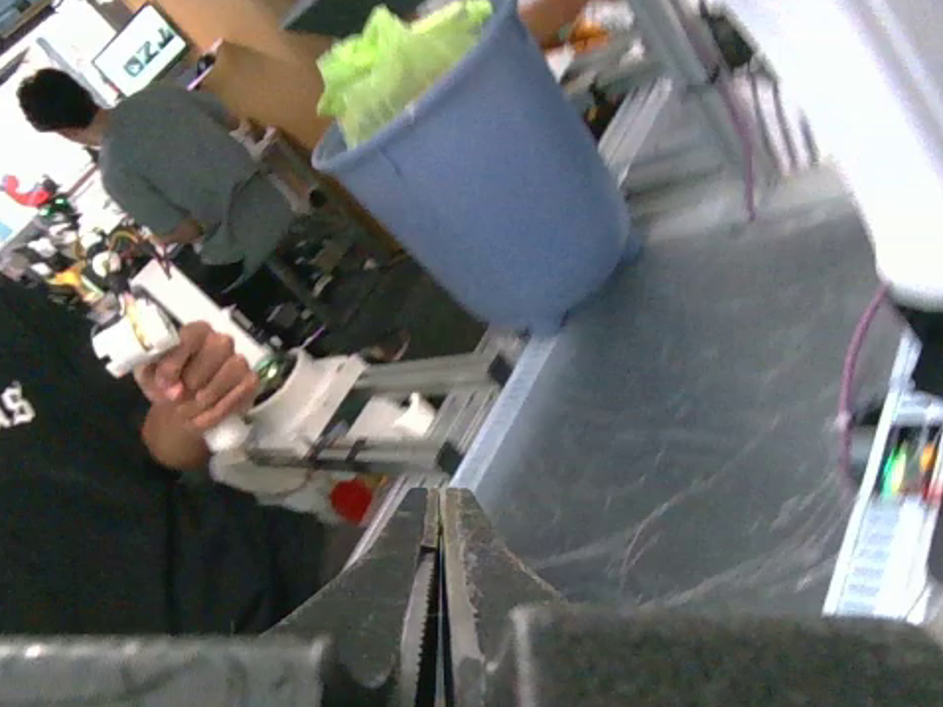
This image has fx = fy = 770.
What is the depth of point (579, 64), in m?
1.287
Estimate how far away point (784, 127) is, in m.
0.713
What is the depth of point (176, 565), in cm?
87.9
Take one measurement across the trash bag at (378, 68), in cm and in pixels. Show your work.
Actual size ≈ 16.7 cm
Opposite edges: (325, 116), (454, 2)
Apparent size = √((454 - 325)² + (116 - 2)²) = 172 px
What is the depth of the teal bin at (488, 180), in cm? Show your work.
Actual size ≈ 20.9 cm
Opposite edges: (411, 253), (582, 123)
Apparent size = √((582 - 411)² + (253 - 123)²) = 215 px
Distance = focal length × actual size / apparent size = 770 × 20.9 / 215 = 74.9 cm
